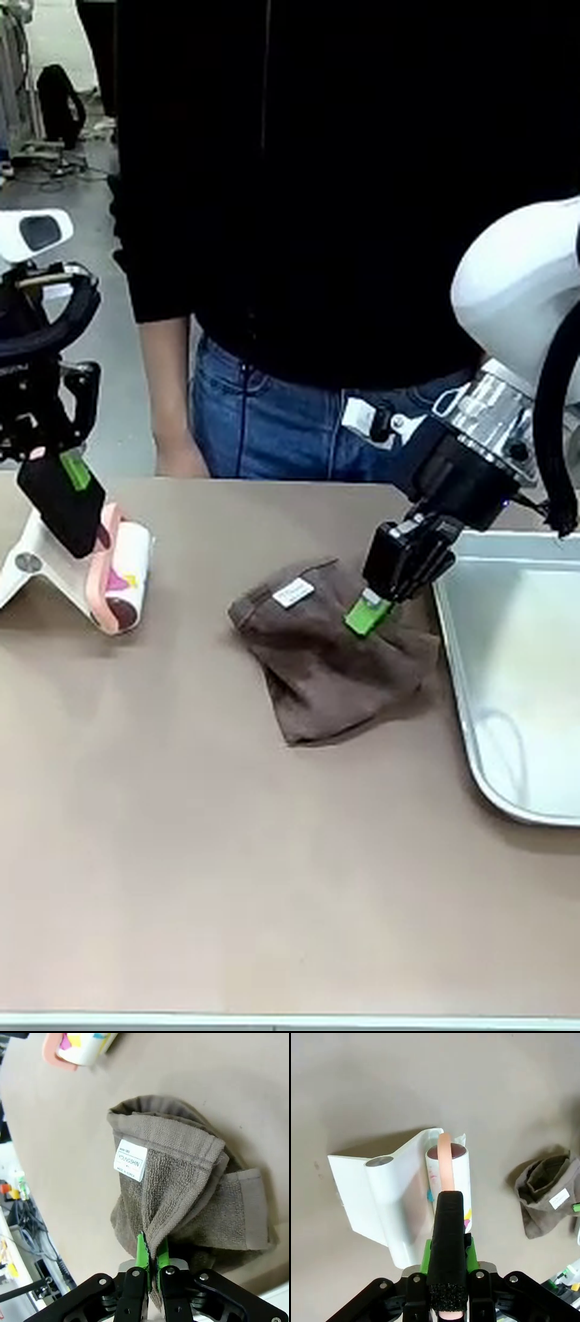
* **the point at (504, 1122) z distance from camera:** 28.4 cm.
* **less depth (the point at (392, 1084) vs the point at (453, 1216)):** The point at (453, 1216).
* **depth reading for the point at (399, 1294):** 9.0 cm.
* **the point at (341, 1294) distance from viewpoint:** 29.7 cm.
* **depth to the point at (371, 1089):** 21.9 cm.
